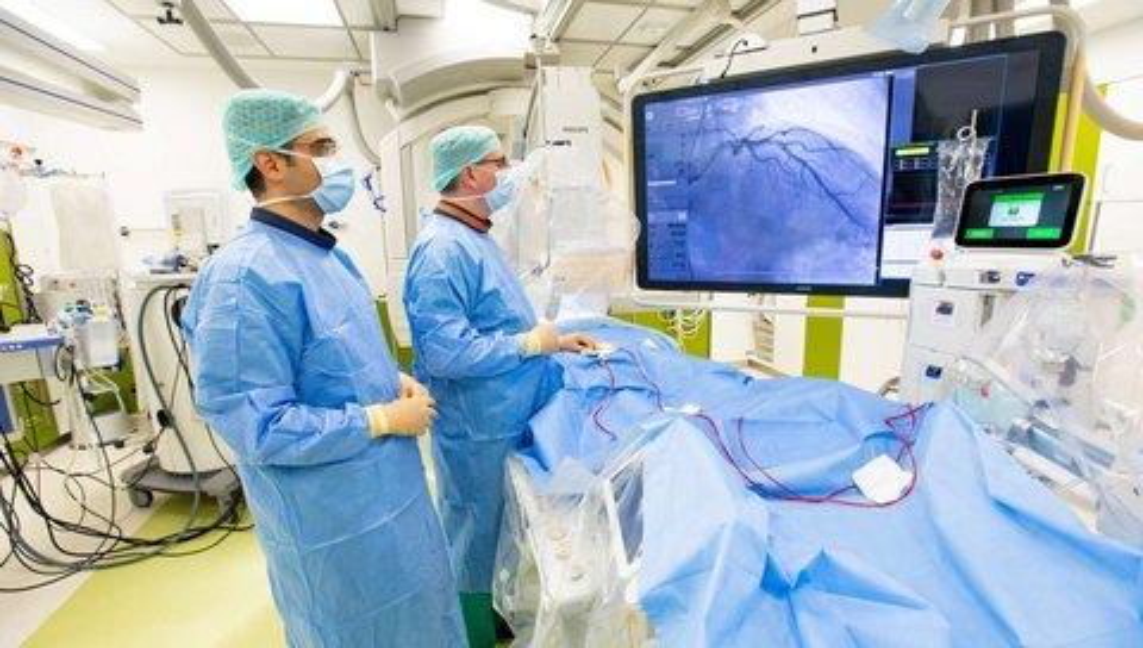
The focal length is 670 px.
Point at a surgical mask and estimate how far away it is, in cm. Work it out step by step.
Position in the image: (327, 187)
Edge pixels: (258, 203), (351, 177)
Span in pixels = √((351 - 258)² + (203 - 177)²) = 97 px
True span ≈ 21.2 cm
Distance = focal length · true span / span in pixels = 670 · 21.2 / 97 = 146.4 cm
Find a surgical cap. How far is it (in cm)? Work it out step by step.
Position in the image: (263, 125)
Edge pixels: (227, 151), (305, 98)
Span in pixels = √((305 - 227)² + (151 - 98)²) = 94 px
True span ≈ 19.8 cm
Distance = focal length · true span / span in pixels = 670 · 19.8 / 94 = 141.1 cm
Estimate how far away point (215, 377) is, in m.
1.275
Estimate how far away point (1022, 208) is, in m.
1.201
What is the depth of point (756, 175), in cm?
172.9
